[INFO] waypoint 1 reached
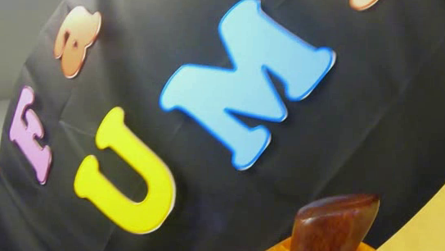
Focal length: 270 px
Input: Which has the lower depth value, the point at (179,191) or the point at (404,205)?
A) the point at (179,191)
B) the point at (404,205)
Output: B
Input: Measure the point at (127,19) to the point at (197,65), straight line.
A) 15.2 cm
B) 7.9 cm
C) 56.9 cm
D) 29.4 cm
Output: D
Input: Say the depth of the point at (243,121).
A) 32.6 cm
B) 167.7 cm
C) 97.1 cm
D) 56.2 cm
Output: D
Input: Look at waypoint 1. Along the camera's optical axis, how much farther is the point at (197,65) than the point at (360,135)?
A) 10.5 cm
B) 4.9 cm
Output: A
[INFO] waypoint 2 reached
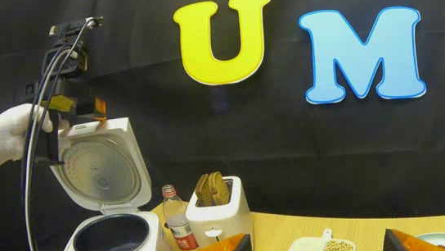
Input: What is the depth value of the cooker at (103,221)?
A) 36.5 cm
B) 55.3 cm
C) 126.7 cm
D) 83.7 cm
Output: B
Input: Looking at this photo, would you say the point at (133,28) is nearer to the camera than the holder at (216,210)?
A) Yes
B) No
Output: B
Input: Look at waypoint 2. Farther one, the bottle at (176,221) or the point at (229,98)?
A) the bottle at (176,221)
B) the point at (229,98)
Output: B
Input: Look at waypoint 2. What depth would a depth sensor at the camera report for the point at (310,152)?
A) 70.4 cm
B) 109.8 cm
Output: A
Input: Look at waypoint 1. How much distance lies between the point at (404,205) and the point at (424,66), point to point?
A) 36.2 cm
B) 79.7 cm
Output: A
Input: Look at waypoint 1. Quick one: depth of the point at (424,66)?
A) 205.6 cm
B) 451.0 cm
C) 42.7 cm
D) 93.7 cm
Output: C
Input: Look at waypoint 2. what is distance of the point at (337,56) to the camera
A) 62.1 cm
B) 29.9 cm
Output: A
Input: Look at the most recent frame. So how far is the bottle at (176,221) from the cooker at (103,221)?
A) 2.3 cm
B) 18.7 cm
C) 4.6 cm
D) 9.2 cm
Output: B
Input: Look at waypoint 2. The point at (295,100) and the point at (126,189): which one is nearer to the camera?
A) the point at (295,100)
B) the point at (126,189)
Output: B
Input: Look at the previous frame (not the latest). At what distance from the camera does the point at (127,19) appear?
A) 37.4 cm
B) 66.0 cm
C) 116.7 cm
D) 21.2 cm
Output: B
